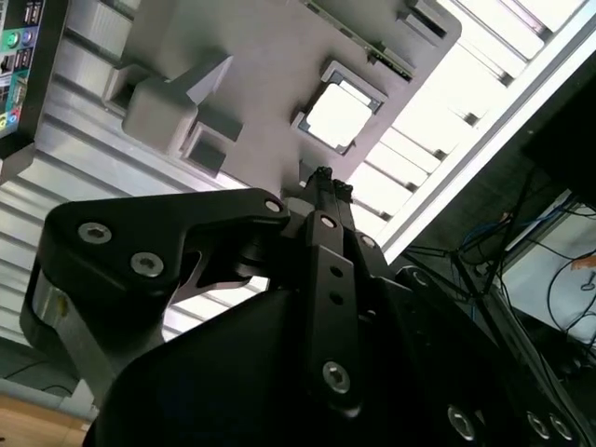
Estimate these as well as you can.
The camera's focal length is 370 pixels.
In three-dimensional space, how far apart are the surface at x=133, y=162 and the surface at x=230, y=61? 13.7 centimetres
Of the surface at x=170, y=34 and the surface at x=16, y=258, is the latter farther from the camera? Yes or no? yes
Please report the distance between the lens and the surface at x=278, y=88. 30.7 centimetres
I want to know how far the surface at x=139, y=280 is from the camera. 7.0 centimetres
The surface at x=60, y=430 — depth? 80.5 centimetres
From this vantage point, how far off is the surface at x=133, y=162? 35.2 centimetres
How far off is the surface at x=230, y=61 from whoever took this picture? 29.5 centimetres
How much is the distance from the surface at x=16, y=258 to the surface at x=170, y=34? 31.8 centimetres
